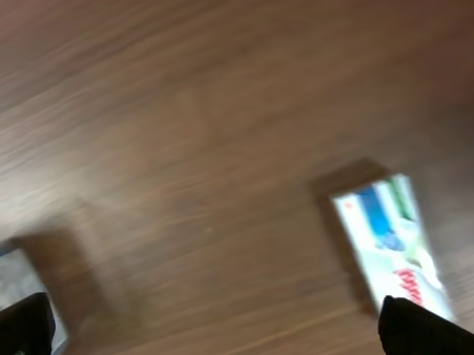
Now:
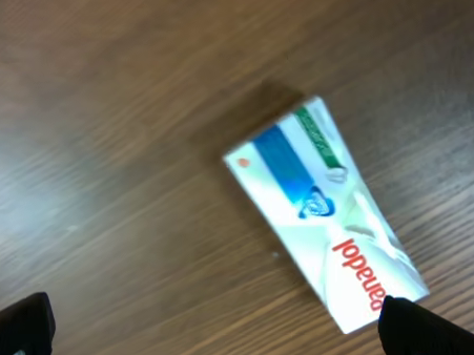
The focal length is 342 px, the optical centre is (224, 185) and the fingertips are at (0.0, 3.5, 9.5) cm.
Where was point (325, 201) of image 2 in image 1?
[396, 240]
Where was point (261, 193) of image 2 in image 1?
[354, 227]
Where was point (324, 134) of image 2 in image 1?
[403, 197]
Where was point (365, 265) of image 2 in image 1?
[415, 289]
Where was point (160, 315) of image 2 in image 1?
[253, 306]
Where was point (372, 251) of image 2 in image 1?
[422, 280]
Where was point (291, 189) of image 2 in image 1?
[376, 228]
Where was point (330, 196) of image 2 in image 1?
[400, 238]
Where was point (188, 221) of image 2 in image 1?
[293, 239]
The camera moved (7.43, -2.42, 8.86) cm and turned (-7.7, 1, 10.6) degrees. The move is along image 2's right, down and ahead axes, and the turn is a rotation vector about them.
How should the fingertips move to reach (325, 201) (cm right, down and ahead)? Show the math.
In image 1: (396, 240)
Lens distortion: small
Without the rotation = (396, 240) rotated by (7.7, -1, -10.6) degrees = (390, 162)
Disparity in x = 390 − 325 = 65 px
Pixels from centre = 390 − 224 = 166 px
Depth = (focal length × move right − pixels from centre × move ahead) ÷ disparity = (342 × 7.43 − 166 × 8.86) ÷ 65 = (2541.06 − 1470.76) ÷ 65 = 1070.3 ÷ 65 = 16.5 cm
Right of the camera = (x − centre x) × depth ÷ focal length = (325 − 224) × 16.5 ÷ 342 = 4.9 cm
Down from the camera = (y − centre y) × depth ÷ focal length = (201 − 185) × 16.5 ÷ 342 = 0.8 cm
From the fingertips = (right, down, depth) − fingertips = (4.9, 0.8, 16.5) − (0.0, 3.5, 9.5) = (4.9, -2.7, 7.0) cm
Is that point where the fingertips would close? no
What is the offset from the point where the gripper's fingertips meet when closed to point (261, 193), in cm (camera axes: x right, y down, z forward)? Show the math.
In image 1: (354, 227)
Lens distortion: small
Without the rotation = (354, 227) rotated by (7.7, -1, -10.6) degrees = (348, 157)
Disparity in x = 348 − 261 = 87 px
Pixels from centre = 348 − 224 = 124 px
Depth = (focal length × move right − pixels from centre × move ahead) ÷ disparity = (342 × 7.43 − 124 × 8.86) ÷ 87 = (2541.06 − 1098.64) ÷ 87 = 1442.42 ÷ 87 = 16.6 cm
Right of the camera = (x − centre x) × depth ÷ focal length = (261 − 224) × 16.6 ÷ 342 = 1.8 cm
Down from the camera = (y − centre y) × depth ÷ focal length = (193 − 185) × 16.6 ÷ 342 = 0.4 cm
From the fingertips = (right, down, depth) − fingertips = (1.8, 0.4, 16.6) − (0.0, 3.5, 9.5) = (1.8, -3.1, 7.1) cm
Is that point where the fingertips would close? no
